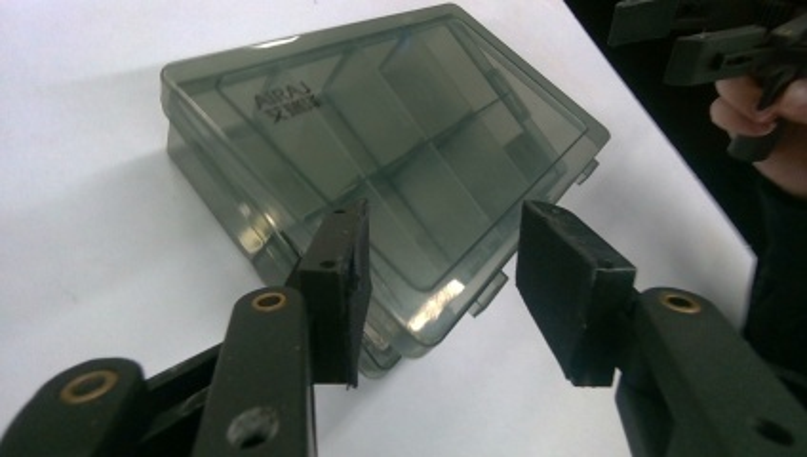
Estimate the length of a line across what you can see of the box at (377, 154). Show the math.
True size: about 15.3 cm
Opposite edges: (256, 45), (503, 268)
Size in the image = sqrt((503 - 256)^2 + (268 - 45)^2) = 333 px
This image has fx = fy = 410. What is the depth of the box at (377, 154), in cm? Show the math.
Distance = focal length * true size / size in the image = 410 * 15.3 / 333 = 18.8 cm
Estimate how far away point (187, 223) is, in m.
0.17
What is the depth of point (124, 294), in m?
0.15
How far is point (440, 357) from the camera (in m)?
0.21
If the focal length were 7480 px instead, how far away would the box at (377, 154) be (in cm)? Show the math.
Distance = focal length * true size / size in the image = 7480 * 15.3 / 333 = 343.7 cm
